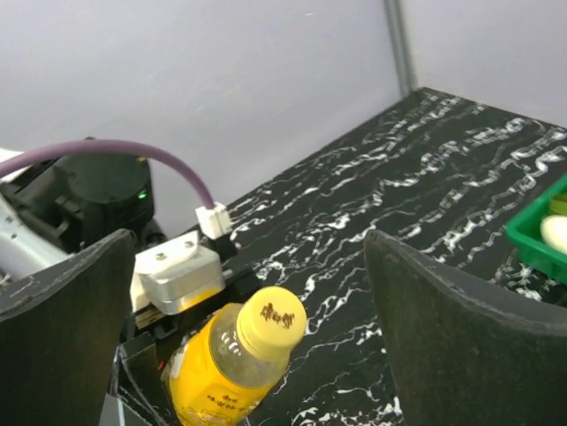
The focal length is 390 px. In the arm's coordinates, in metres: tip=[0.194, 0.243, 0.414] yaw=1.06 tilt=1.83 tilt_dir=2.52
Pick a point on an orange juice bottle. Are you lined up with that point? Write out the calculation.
Orange juice bottle: at (219, 375)
Going straight down, the gripper lands at: (298, 331)
Gap right in the picture: about -0.051 m
Gap up in the picture: about 0.003 m
Picture right, in the arm's axes = (cos(yaw), sin(yaw)) = (cos(1.06), sin(1.06)) = (0.489, 0.872)
Picture up, in the arm's axes = (-sin(yaw), cos(yaw)) = (-0.872, 0.489)
Move = gap right * picture right + gap up * picture up = -0.051 * (0.489, 0.872) + 0.003 * (-0.872, 0.489) = (-0.028, -0.043) m
New position = tip + move = (0.194, 0.243) + (-0.028, -0.043) = (0.166, 0.200) m
Distance to move = sqrt((-0.028)^2 + (-0.043)^2) = 0.051 m
Lined up (within 0.02 m)? 0.051 >= 0.02, so no
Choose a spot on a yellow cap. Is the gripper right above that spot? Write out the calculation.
Yellow cap: at (273, 318)
Going straight down, the gripper lands at: (298, 331)
Gap right in the picture: about -0.010 m
Gap up in the picture: about 0.005 m
Picture right, in the arm's axes = (cos(yaw), sin(yaw)) = (cos(1.06), sin(1.06)) = (0.489, 0.872)
Picture up, in the arm's axes = (-sin(yaw), cos(yaw)) = (-0.872, 0.489)
Move = gap right * picture right + gap up * picture up = -0.010 * (0.489, 0.872) + 0.005 * (-0.872, 0.489) = (-0.009, -0.006) m
New position = tip + move = (0.194, 0.243) + (-0.009, -0.006) = (0.185, 0.237) m
Distance to move = sqrt((-0.009)^2 + (-0.006)^2) = 0.011 m
Lined up (within 0.02 m)? 0.011 < 0.02, so yes
